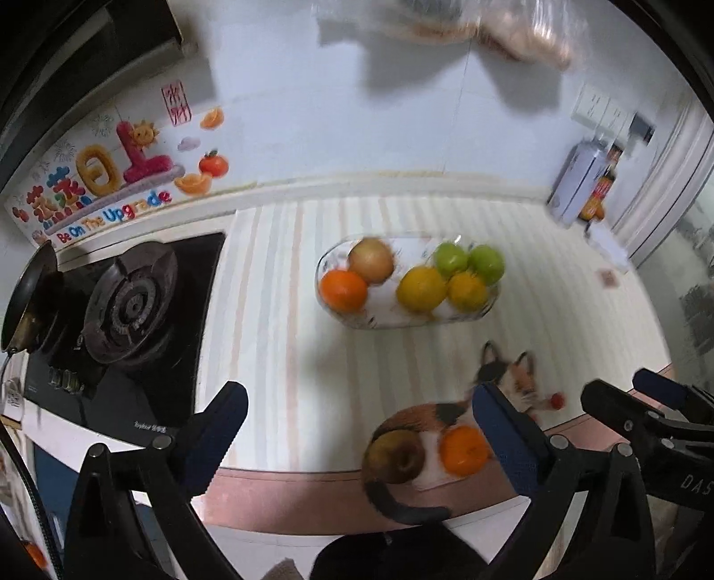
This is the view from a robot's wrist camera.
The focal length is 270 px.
If my eyes are on the smaller orange-yellow citrus @ (467, 290) and I'm where the camera is, should I glance right or left to spot the orange @ (343, 290)? Answer: Left
In a Ken Burns effect going from the orange @ (343, 290) to the smaller orange-yellow citrus @ (467, 290), does the view drift right or left? Answer: Right
If the camera's view of one object were obstructed by the other after lining them up, which would be getting obstructed, the brown fruit @ (393, 454) or the brown pear? Answer: The brown pear
